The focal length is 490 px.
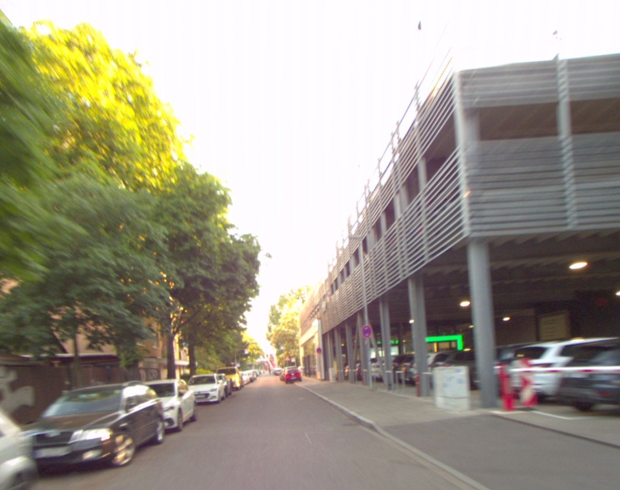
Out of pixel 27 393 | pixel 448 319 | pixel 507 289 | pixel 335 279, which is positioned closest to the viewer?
pixel 27 393

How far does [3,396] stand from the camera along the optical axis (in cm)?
1161

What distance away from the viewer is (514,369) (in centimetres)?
1297

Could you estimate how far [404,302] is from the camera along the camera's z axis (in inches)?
1120

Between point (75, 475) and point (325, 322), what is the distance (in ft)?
120

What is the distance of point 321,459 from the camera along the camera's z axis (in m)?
8.06

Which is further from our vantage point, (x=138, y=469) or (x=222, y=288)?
(x=222, y=288)

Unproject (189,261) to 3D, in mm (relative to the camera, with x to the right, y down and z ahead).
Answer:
(-5195, 719, 21101)

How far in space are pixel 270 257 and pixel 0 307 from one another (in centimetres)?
1373

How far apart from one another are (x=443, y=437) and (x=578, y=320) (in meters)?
29.5

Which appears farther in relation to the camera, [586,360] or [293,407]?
[293,407]

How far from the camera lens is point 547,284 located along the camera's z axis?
29310mm

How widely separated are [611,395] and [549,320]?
30.9 metres

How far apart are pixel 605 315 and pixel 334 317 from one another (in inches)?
715

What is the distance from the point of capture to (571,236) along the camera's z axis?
59.4 ft

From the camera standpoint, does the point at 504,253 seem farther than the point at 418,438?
Yes

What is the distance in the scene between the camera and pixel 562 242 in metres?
18.8

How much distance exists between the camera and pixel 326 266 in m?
41.9

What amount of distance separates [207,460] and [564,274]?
21.0 meters

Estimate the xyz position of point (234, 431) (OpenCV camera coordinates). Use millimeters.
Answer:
(-2007, 4897, 12260)

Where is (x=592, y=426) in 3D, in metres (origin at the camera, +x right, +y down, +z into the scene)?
(5.40, 3.46, 9.28)

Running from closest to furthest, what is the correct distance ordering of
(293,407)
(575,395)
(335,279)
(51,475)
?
(51,475) → (575,395) → (293,407) → (335,279)

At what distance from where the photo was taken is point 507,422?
10333mm
